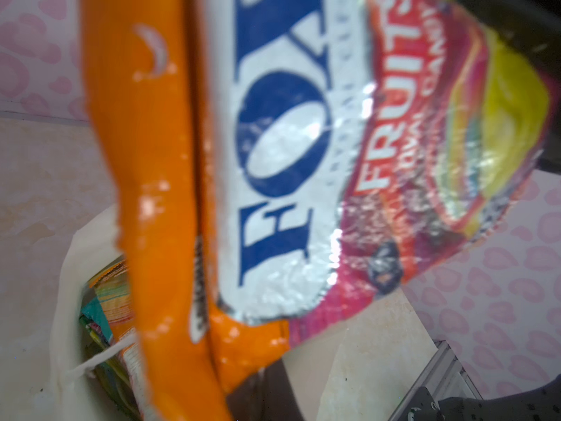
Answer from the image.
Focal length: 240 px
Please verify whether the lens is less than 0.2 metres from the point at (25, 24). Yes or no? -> no
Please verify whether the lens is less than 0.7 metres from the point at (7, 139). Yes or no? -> yes
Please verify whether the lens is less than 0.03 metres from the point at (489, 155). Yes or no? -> no
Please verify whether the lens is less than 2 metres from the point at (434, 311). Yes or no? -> yes
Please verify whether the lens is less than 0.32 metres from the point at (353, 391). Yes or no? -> no
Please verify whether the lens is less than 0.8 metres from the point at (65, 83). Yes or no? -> yes
